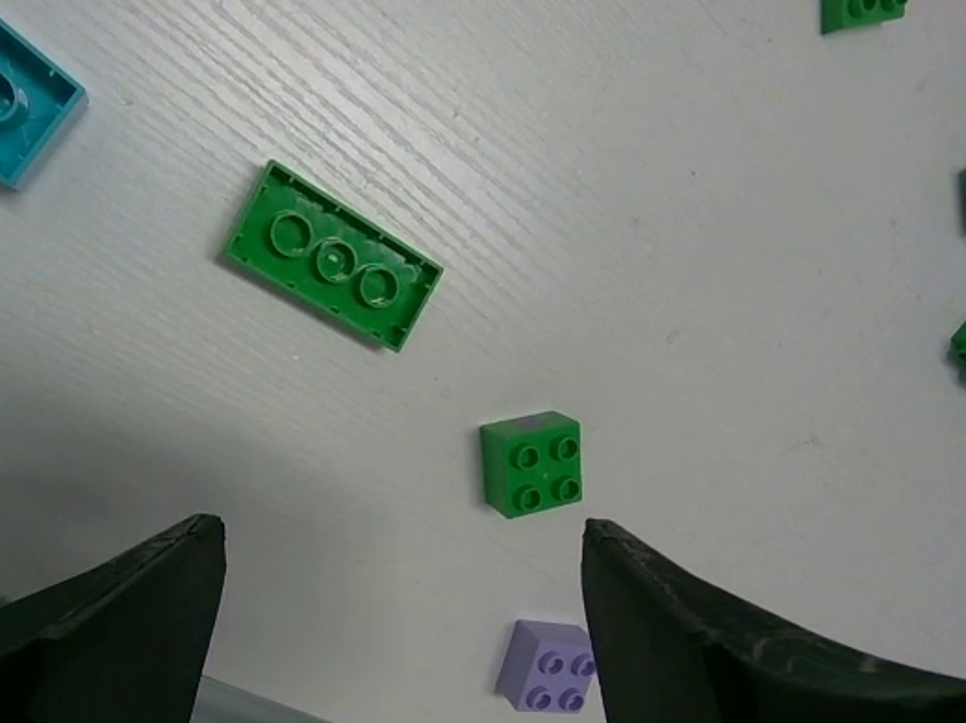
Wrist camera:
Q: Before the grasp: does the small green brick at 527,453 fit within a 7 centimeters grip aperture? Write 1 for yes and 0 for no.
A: 1
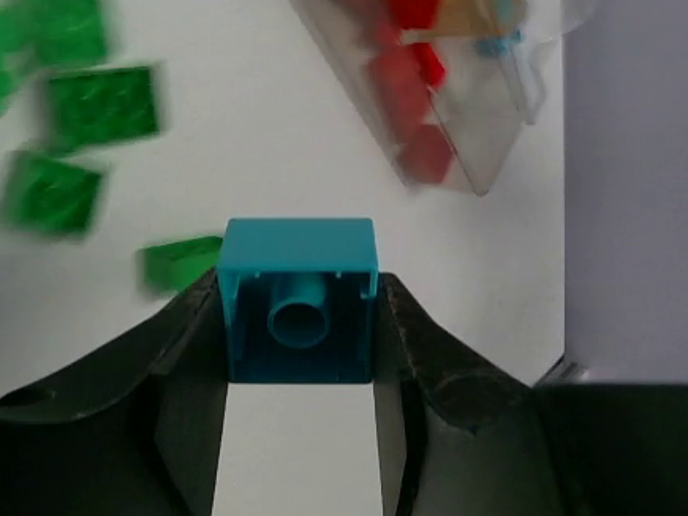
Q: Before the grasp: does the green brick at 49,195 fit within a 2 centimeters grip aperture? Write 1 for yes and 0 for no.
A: 0
